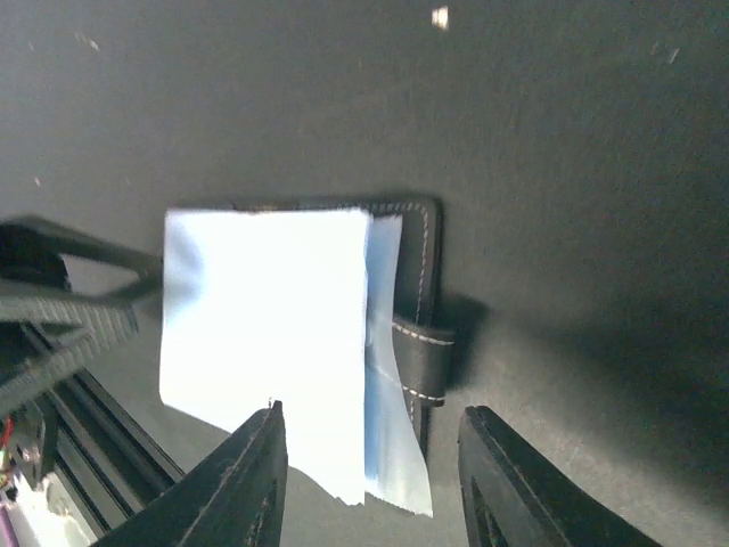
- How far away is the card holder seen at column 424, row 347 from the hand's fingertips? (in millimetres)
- ~40 millimetres
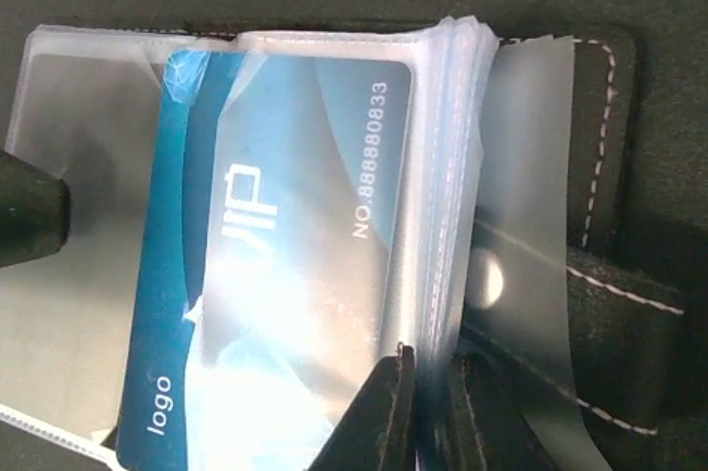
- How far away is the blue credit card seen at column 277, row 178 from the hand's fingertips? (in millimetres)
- ~45 millimetres
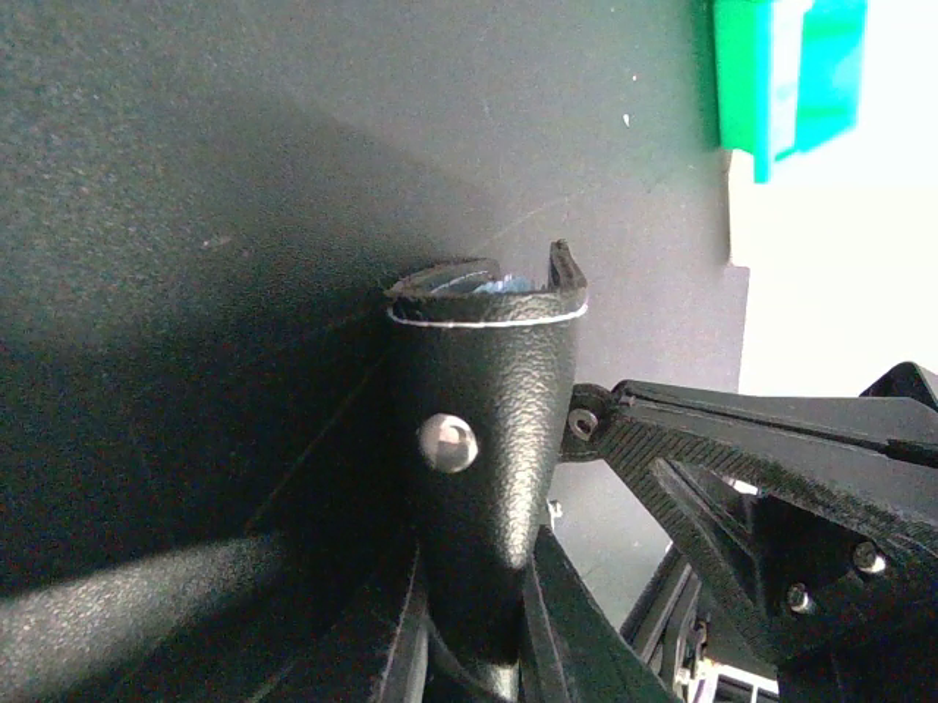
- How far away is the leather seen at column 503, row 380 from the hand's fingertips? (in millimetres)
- ~44 millimetres
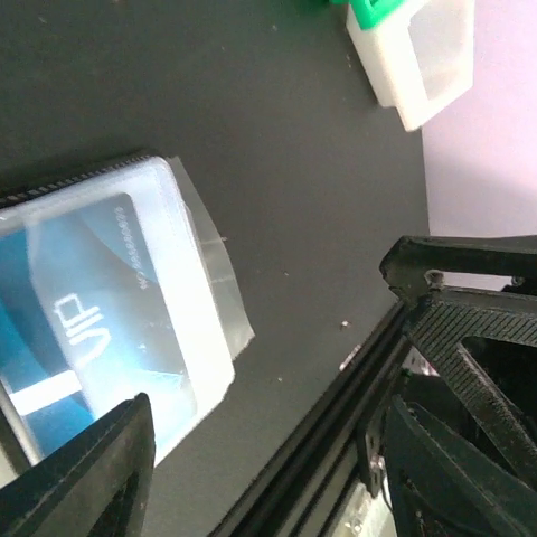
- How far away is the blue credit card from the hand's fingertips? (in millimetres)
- ~69 millimetres
